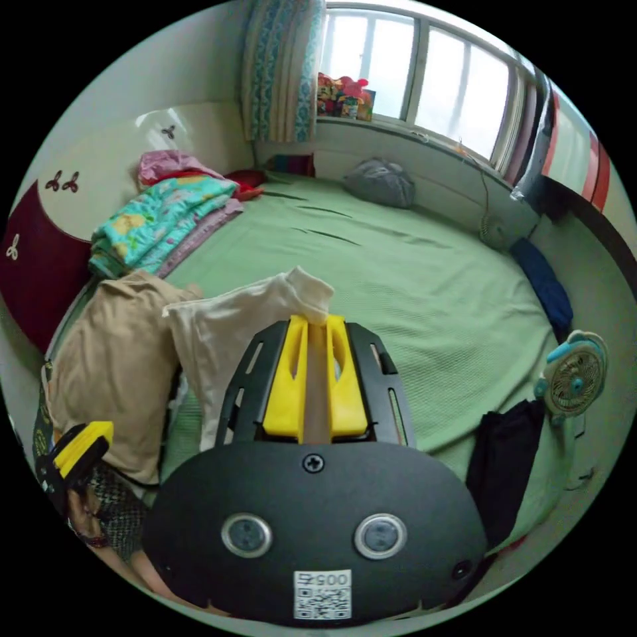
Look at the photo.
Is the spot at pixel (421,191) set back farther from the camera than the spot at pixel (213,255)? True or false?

true

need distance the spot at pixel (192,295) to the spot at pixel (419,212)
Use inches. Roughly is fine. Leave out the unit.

48

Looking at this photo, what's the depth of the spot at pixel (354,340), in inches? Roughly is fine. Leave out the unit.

4

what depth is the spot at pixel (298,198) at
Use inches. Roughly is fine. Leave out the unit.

32

